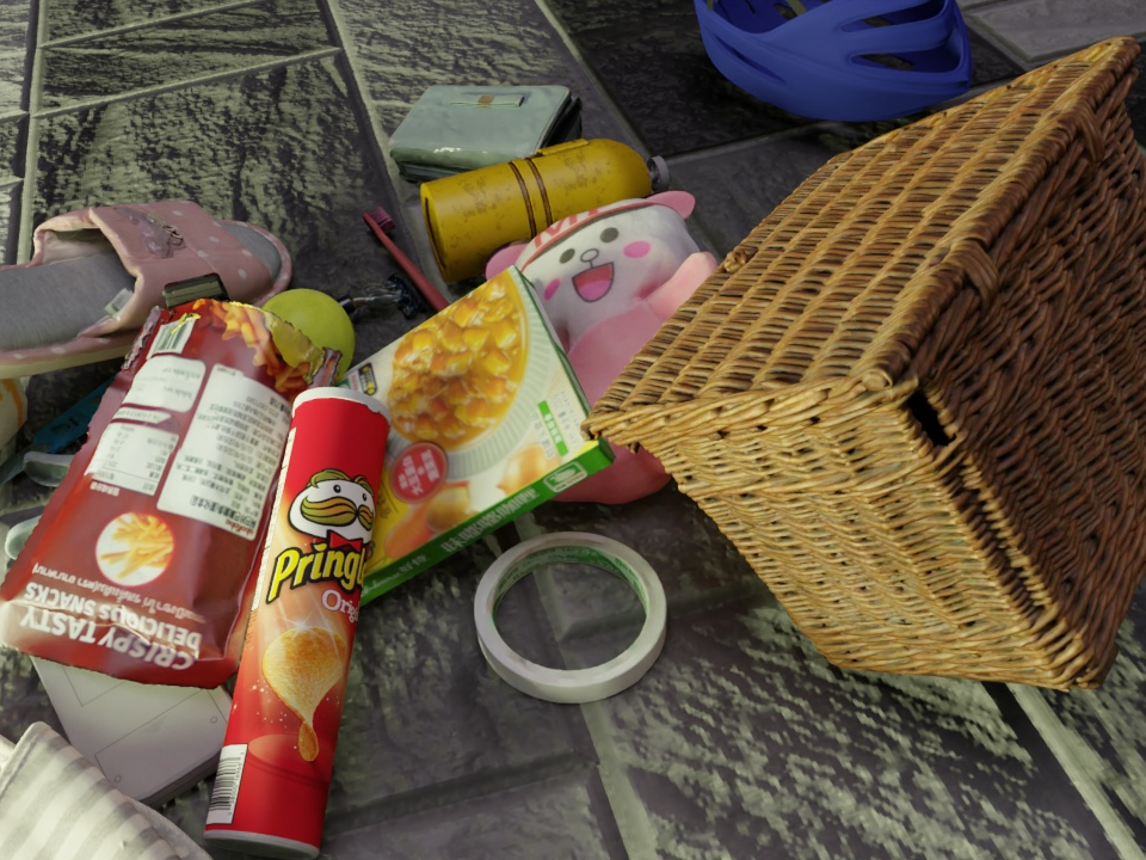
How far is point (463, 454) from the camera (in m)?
0.569
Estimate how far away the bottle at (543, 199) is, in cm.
74.8
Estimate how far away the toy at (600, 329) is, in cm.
63.4
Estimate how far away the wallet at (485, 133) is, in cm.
84.3
